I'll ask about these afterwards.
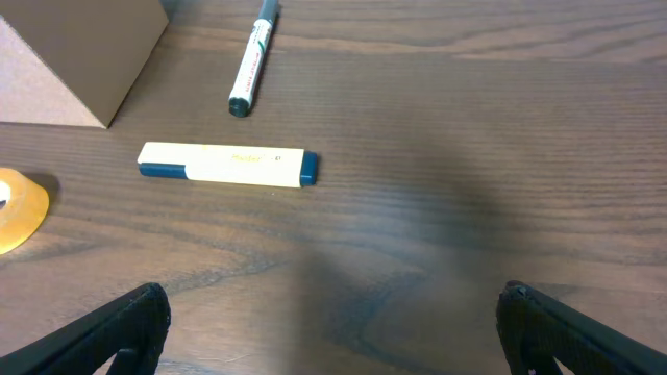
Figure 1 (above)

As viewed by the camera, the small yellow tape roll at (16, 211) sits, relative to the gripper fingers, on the left.
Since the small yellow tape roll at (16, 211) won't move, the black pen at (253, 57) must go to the left in the image to meet it.
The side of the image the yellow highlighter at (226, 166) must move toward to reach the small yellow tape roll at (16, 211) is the left.
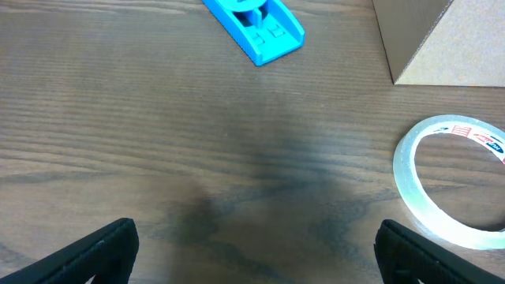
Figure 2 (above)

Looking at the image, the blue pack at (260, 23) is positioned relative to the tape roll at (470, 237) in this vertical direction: up.
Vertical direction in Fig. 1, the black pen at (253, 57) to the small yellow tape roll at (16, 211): down.
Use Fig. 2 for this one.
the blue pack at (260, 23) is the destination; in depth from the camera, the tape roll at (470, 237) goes farther
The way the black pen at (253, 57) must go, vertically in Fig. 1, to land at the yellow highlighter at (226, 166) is down.
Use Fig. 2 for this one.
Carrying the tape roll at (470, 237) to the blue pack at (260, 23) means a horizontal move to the left in the frame.
